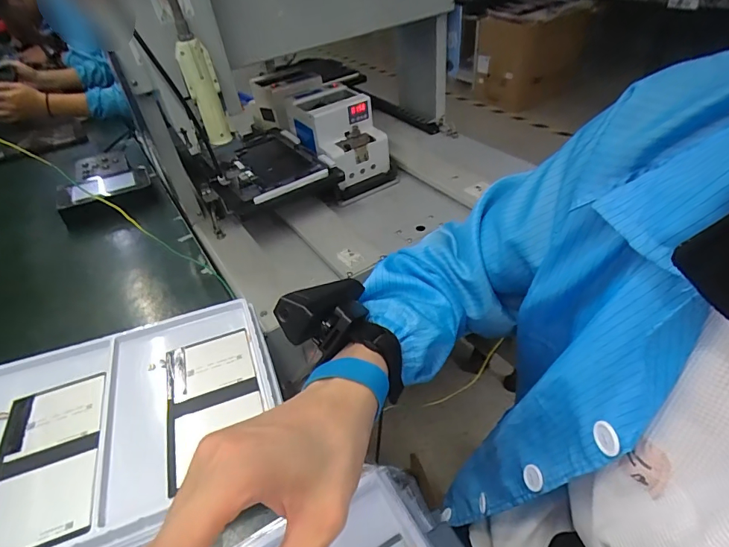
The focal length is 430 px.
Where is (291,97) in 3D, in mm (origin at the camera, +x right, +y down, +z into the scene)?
(-153, -368, 896)

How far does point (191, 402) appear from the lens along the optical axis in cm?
43.9

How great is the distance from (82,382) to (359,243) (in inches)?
16.90

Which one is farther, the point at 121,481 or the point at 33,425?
the point at 33,425

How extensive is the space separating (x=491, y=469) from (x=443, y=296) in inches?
7.58

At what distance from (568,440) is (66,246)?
884 millimetres

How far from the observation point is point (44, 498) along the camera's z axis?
1.225 feet

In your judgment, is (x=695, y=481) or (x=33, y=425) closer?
(x=695, y=481)

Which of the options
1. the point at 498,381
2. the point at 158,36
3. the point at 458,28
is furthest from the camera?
the point at 498,381

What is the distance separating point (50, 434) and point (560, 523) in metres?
0.50

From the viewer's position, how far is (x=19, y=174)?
110.6 cm

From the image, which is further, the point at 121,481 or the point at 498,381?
the point at 498,381

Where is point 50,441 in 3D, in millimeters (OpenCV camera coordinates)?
(-305, 163, 417)

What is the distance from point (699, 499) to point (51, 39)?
2693 mm

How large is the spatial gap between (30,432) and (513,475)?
46.5 cm

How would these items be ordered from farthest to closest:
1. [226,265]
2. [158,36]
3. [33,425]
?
[226,265] > [158,36] > [33,425]

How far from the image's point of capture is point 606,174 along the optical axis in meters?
0.25

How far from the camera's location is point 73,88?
70.47 inches

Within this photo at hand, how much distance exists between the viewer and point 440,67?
90.4 cm

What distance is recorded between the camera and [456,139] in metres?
1.04

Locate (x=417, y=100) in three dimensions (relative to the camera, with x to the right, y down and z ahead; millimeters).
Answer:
(140, -457, 1131)

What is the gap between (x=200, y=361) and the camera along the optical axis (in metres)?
0.48

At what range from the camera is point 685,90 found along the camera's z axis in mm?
222
